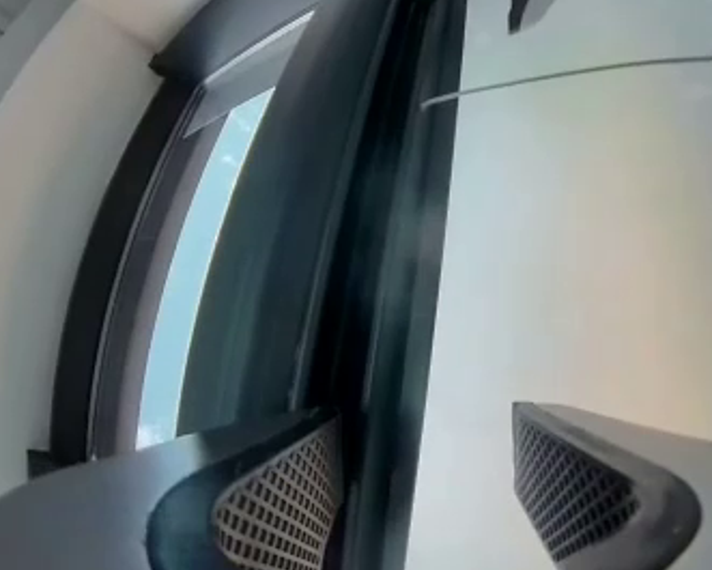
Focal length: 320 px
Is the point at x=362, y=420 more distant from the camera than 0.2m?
Nope.
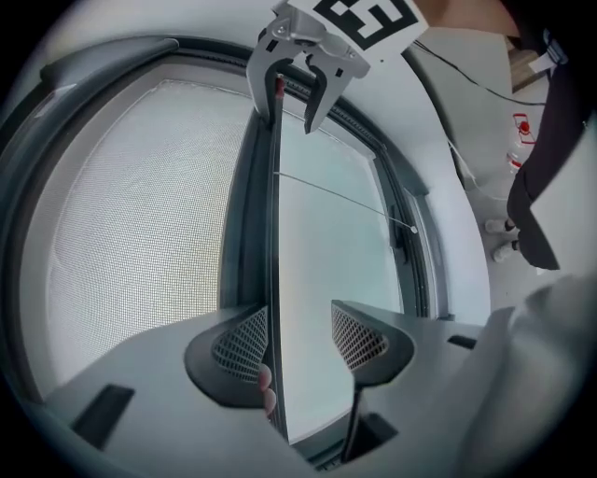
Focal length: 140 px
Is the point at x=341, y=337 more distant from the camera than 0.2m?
Nope.
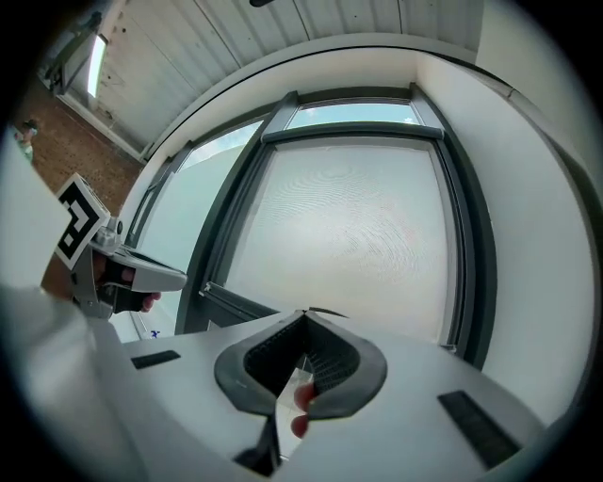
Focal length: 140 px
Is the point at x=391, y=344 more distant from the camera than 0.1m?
Yep.
